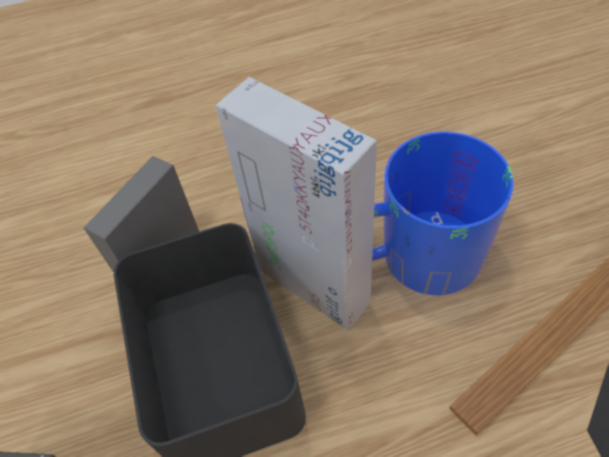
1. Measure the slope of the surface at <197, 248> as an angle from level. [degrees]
90
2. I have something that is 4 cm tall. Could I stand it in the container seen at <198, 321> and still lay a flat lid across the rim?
Yes
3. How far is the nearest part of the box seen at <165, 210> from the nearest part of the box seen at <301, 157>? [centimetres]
7
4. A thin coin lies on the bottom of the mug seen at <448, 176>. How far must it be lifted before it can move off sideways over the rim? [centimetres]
9
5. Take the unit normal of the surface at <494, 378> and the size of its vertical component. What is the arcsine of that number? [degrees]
90
